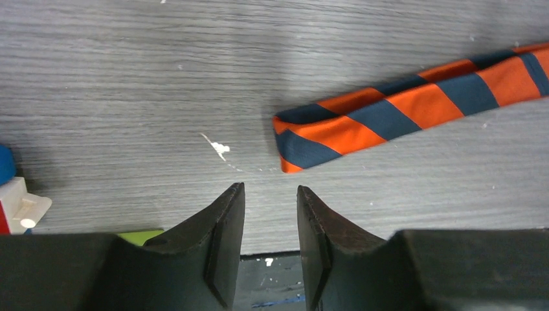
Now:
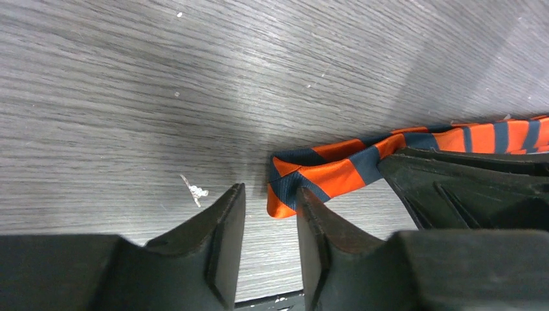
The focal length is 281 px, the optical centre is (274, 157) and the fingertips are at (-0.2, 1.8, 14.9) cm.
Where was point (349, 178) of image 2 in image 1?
[360, 134]
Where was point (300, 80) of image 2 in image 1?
[287, 33]
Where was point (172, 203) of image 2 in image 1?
[201, 158]
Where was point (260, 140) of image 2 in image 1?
[264, 97]
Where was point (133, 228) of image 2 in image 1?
[176, 179]
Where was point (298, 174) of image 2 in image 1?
[297, 136]
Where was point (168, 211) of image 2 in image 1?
[199, 165]
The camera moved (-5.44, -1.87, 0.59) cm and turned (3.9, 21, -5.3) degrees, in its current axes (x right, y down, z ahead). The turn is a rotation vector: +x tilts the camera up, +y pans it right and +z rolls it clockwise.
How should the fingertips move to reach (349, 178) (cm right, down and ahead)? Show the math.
In image 1: (360, 134)
Lens distortion: small
Without the rotation = (360, 134) rotated by (-3.9, -21, 5.3) degrees = (255, 157)
Shift in x = 255 − 349 = -94 px
Pixels from centre = 255 − 274 = -19 px
Depth = (focal length × move right − pixels from centre × move ahead) / shift = (281 × (-5.44) − (-19) × 0.59) / (-94) = (-1528.64 − (-11.21)) / (-94) = -1517.43 / (-94) = 16.1 cm
Right of the camera = (x − centre x) × depth / focal length = (349 − 274) × 16.1 / 281 = 4.3 cm
Down from the camera = (y − centre y) × depth / focal length = (178 − 157) × 16.1 / 281 = 1.2 cm
Offset = (right, down, depth) − fingertips = (4.3, 1.2, 16.1) − (-0.2, 1.8, 14.9) = (4.5, -0.6, 1.2) cm
Is that point where the fingertips would close? maybe
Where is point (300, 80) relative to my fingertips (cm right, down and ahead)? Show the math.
In image 1: (287, 33)
Lens distortion: small
Without the rotation = (287, 33) rotated by (-3.9, -21, 5.3) degrees = (193, 47)
Shift in x = 193 − 300 = -107 px
Pixels from centre = 193 − 274 = -81 px
Depth = (focal length × move right − pixels from centre × move ahead) / shift = (281 × (-5.44) − (-81) × 0.59) / (-107) = (-1528.64 − (-47.79)) / (-107) = -1480.85 / (-107) = 13.8 cm
Right of the camera = (x − centre x) × depth / focal length = (300 − 274) × 13.8 / 281 = 1.3 cm
Down from the camera = (y − centre y) × depth / focal length = (80 − 157) × 13.8 / 281 = -3.8 cm
Offset = (right, down, depth) − fingertips = (1.3, -3.8, 13.8) − (-0.2, 1.8, 14.9) = (1.5, -5.6, -1.1) cm
Is that point where the fingertips would close? no
